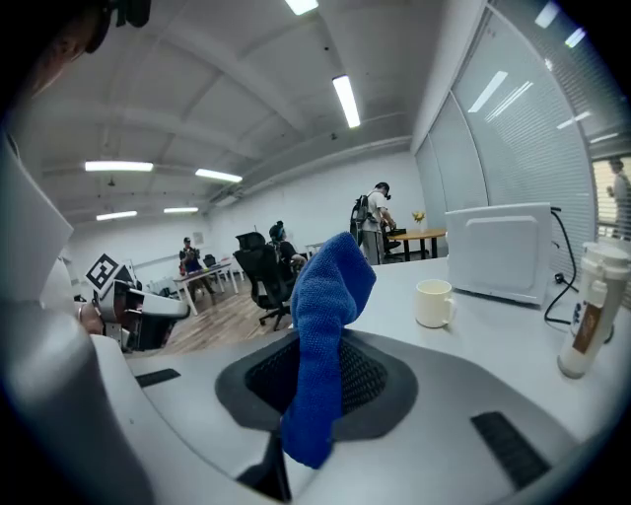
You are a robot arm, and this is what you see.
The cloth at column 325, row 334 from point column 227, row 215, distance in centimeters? 638
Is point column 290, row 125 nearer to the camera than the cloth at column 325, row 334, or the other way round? cloth at column 325, row 334
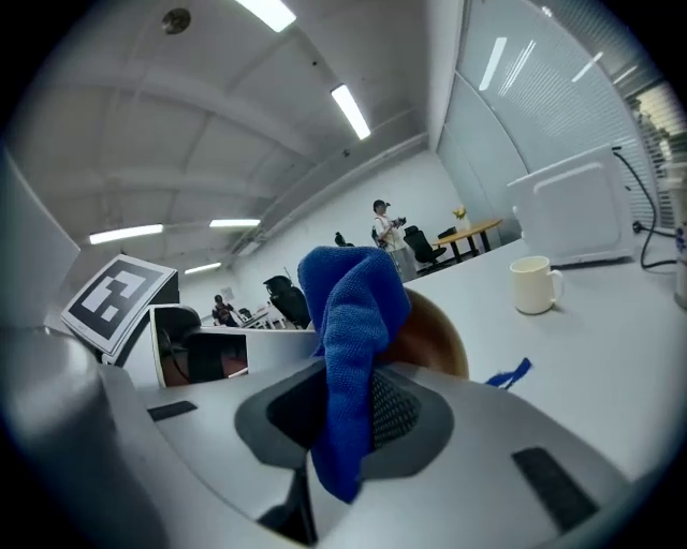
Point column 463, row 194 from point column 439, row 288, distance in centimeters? 311
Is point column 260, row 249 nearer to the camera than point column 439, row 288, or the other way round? point column 439, row 288
